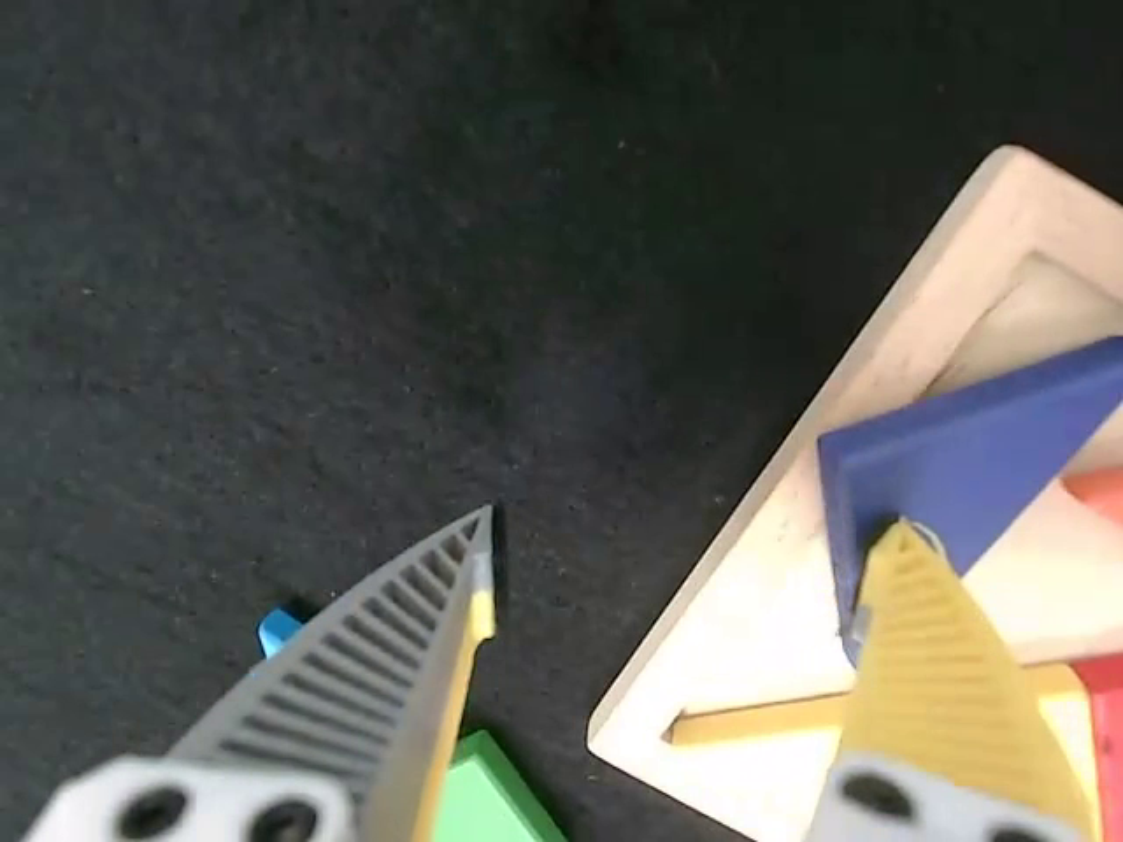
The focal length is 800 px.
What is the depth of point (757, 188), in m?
0.109
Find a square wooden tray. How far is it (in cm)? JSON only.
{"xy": [790, 616], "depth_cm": 13.0}
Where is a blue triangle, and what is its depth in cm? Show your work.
Location: (985, 465)
Endpoints: (831, 555), (1098, 342)
Apparent size = √((1098 − 831)² + (555 − 342)²) = 342 px
Physical size ≈ 4.6 cm
Depth = focal length × physical size / apparent size = 800 × 4.6 / 342 = 10.8 cm
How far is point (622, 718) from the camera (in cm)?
13.8
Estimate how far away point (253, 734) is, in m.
0.081
